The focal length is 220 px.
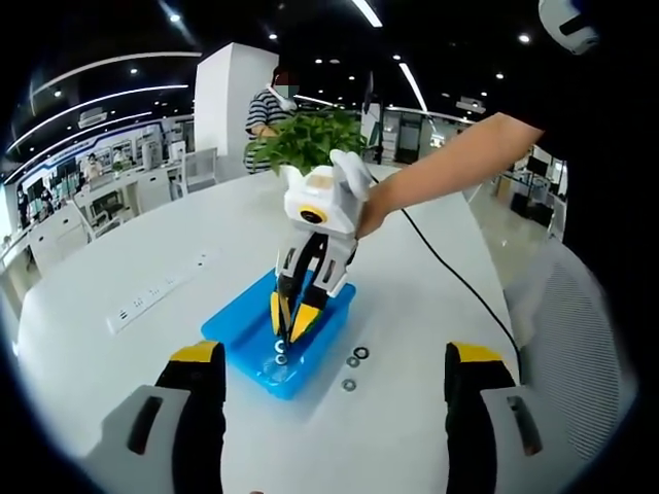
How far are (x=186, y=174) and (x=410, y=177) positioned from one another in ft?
8.16

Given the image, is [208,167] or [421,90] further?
[421,90]

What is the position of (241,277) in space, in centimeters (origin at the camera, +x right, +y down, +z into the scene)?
(-16.5, 5.3, 36.3)

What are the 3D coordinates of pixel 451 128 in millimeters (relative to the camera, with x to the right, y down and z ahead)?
(3265, -3320, 4728)

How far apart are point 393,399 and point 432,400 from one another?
0.05 meters

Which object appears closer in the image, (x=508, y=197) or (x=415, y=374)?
(x=415, y=374)

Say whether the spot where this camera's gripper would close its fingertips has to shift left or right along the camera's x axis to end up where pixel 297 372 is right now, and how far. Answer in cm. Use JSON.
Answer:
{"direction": "left", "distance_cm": 3.7}

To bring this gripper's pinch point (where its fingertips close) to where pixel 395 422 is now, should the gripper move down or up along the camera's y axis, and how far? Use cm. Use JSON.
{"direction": "down", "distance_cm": 12.1}

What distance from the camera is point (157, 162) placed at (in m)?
2.14

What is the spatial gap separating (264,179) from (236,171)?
2.16 metres

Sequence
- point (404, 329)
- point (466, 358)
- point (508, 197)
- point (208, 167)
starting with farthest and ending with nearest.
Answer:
point (508, 197) > point (208, 167) > point (404, 329) > point (466, 358)

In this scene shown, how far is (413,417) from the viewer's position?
16.6 cm

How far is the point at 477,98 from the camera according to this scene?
11.135ft

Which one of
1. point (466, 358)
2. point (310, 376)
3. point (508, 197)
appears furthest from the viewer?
point (508, 197)

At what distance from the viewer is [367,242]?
0.50m

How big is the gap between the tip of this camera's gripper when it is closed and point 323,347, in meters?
0.13

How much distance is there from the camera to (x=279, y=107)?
1.22 meters

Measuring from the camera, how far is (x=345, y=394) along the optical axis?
0.20 m

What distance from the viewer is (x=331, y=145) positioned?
561mm

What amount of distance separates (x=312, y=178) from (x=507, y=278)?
2.35 m

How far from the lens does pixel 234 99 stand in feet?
7.56

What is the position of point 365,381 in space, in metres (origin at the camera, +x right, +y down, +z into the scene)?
(0.035, 0.151, 0.211)

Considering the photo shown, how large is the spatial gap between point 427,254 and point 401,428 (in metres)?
0.38

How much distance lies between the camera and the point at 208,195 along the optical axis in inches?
32.62

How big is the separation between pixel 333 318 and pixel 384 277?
17.6 cm

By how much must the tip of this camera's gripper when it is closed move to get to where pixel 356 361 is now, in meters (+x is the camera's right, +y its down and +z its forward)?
(0.024, 0.078, 0.119)

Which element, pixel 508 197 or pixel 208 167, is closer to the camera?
pixel 208 167
